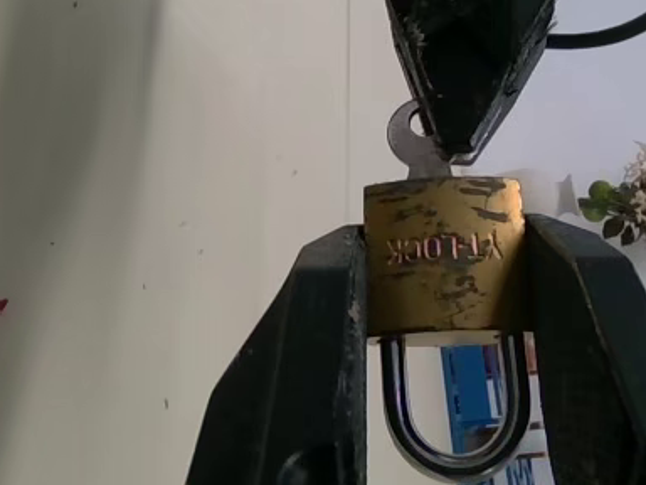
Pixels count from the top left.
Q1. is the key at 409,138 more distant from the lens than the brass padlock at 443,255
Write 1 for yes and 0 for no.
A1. 1

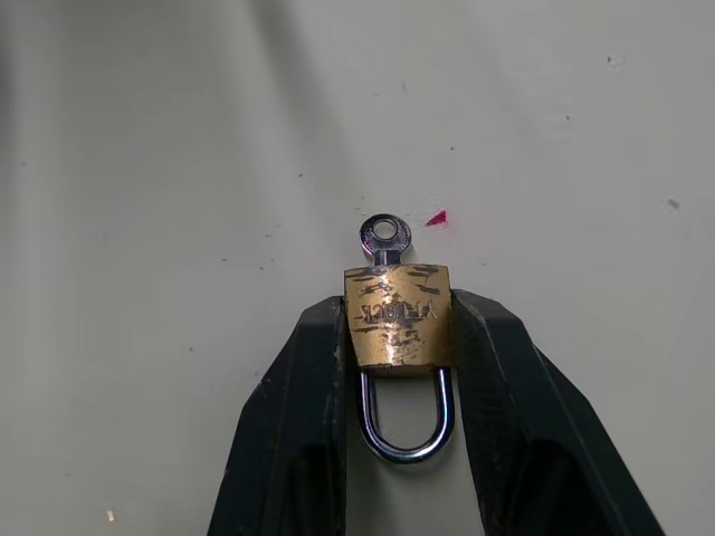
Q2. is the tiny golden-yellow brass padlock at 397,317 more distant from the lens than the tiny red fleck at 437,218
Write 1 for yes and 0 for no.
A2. 0

